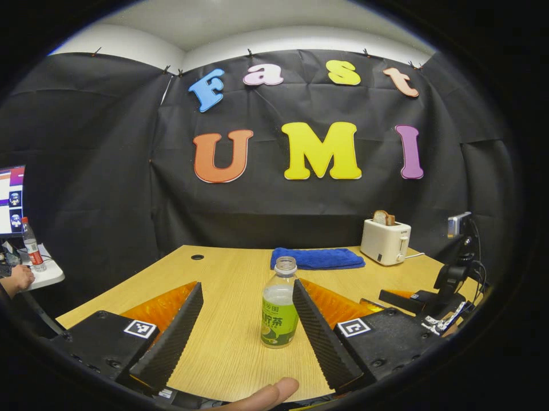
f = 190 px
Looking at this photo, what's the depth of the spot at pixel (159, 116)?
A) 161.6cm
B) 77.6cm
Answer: B
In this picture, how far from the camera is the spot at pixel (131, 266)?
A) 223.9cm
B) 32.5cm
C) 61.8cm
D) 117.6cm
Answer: C
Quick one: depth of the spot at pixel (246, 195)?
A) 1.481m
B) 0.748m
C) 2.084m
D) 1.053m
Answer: B
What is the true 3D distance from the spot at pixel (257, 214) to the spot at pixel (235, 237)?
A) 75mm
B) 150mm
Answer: B
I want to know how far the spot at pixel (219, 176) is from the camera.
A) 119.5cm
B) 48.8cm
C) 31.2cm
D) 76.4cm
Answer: D
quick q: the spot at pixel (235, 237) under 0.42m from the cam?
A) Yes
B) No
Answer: B
